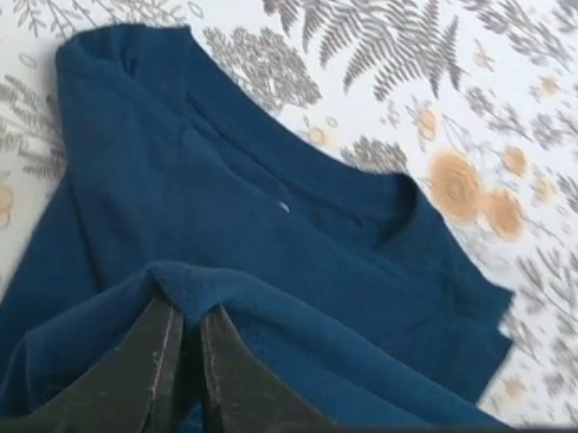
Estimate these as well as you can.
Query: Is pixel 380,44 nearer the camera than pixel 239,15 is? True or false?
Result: false
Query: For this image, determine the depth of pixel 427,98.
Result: about 39.6 cm
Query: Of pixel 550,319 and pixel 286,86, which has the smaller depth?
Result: pixel 286,86
